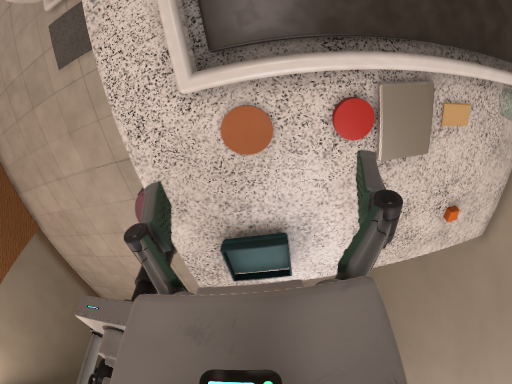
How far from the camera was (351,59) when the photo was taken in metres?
0.208

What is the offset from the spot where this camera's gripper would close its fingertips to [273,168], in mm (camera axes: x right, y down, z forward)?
(24, -25, 175)

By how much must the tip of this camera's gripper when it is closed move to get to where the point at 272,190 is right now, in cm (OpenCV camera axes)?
(2.4, 0.6, 19.7)

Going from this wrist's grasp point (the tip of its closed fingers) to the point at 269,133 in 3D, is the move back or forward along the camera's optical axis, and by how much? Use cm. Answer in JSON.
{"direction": "forward", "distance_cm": 14.0}

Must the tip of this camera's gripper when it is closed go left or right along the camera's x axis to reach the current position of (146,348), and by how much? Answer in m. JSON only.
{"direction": "left", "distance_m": 0.031}

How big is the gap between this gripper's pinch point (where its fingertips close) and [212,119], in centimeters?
16.9

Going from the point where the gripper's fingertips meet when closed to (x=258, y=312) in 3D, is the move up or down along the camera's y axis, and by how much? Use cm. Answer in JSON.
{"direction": "down", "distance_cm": 4.0}

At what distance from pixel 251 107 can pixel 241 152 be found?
65mm

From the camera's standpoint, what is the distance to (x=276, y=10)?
0.199 meters

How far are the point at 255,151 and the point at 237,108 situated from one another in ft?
0.213

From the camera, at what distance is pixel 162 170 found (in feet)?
1.099

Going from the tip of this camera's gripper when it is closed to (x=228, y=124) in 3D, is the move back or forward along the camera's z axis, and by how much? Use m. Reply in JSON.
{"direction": "forward", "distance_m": 0.133}

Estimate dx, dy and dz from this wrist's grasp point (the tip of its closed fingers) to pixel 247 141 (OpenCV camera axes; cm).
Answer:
(-1.3, -5.9, 14.7)

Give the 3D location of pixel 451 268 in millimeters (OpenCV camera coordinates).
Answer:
(702, 275, 586)

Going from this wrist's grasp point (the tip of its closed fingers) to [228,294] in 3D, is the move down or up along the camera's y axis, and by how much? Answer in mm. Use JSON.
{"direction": "down", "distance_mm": 38}

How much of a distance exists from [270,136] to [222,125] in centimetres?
6.5

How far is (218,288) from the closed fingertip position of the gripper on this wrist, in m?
0.099

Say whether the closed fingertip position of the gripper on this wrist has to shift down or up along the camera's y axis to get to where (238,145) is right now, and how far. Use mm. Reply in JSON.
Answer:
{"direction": "up", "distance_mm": 54}

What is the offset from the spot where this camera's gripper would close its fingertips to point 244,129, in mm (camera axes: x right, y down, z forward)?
(-17, -73, 137)

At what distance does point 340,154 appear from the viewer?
31.7 cm
